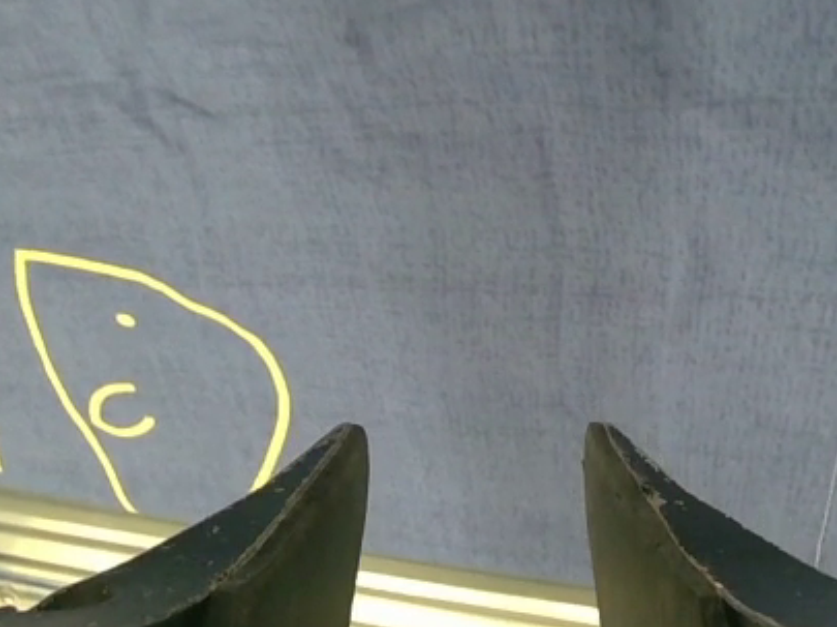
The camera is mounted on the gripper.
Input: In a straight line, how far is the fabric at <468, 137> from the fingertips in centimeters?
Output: 10.9 cm
